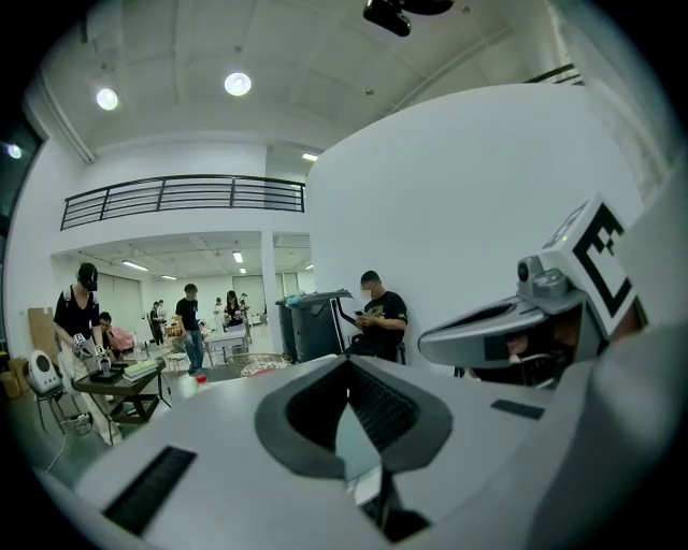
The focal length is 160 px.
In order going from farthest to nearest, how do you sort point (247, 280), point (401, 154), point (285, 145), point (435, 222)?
1. point (247, 280)
2. point (285, 145)
3. point (401, 154)
4. point (435, 222)

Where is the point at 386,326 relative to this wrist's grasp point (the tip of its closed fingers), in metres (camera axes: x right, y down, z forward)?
(0.354, 0.352, 1.138)

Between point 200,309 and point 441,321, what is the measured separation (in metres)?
7.44

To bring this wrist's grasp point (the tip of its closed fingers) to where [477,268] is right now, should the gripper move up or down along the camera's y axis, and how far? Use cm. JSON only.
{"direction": "up", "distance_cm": 10.7}

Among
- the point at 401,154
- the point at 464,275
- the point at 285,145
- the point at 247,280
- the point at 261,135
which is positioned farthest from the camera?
the point at 247,280

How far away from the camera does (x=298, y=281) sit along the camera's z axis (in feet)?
23.52

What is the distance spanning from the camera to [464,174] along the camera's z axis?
89.8cm

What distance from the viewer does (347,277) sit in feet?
7.18

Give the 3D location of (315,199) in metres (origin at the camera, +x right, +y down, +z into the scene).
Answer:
(-0.507, -1.498, 2.965)

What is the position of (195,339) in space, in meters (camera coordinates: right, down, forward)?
(-2.618, 1.152, 2.198)

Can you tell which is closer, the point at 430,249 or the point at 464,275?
the point at 464,275

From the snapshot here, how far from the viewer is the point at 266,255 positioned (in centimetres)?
286.1

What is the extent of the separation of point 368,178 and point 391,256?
99.2cm

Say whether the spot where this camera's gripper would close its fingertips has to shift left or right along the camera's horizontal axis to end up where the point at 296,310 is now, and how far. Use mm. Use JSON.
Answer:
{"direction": "left", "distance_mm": 470}

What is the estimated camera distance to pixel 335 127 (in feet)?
12.65

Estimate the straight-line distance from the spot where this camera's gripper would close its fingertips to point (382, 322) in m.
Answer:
1.26

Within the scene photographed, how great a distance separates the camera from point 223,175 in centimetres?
261.0

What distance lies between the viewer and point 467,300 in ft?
3.22

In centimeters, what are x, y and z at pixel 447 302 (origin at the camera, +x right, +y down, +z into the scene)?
(81.2, 20.4, 110.3)

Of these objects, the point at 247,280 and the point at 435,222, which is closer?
the point at 435,222

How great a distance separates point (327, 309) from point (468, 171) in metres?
1.68

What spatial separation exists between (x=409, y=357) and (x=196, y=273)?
729.8 cm

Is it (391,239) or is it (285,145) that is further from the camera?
(285,145)

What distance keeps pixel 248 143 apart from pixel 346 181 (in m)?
3.28

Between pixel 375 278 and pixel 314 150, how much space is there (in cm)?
435.4

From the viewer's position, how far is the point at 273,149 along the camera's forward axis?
3861mm

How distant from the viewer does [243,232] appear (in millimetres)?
2749
